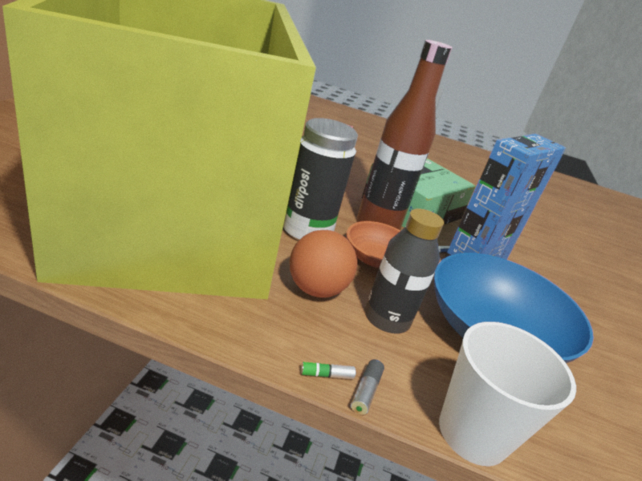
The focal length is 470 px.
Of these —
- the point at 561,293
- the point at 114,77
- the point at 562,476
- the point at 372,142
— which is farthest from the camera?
the point at 372,142

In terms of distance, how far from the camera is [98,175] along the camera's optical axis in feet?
1.189

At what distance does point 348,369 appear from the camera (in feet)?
1.276

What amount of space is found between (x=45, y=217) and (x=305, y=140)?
0.254m

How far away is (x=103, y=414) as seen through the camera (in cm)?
134.1

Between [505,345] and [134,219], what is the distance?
314 mm

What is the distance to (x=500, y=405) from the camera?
0.308 metres

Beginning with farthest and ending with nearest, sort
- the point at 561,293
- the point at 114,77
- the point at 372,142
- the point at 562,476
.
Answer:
the point at 372,142
the point at 561,293
the point at 562,476
the point at 114,77

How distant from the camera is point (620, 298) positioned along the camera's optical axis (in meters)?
0.607

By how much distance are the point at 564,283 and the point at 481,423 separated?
0.354m

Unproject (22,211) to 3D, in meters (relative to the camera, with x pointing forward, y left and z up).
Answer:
(0.487, 0.306, 0.030)

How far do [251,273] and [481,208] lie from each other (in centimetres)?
26.7

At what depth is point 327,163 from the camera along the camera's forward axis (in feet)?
1.621

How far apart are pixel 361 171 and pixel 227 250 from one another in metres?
0.397

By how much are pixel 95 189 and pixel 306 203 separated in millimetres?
222

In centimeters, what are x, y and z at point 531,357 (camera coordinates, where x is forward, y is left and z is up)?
(36.2, -16.1, -9.0)

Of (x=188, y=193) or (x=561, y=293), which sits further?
(x=561, y=293)

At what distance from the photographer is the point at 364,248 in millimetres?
565

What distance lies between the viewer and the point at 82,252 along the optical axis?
39.9 cm

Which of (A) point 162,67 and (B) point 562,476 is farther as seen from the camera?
(B) point 562,476

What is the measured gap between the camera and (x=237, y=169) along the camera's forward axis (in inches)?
14.80

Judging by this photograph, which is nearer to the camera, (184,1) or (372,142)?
(184,1)

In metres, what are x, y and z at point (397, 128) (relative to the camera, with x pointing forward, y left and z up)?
(0.535, -0.087, 0.127)
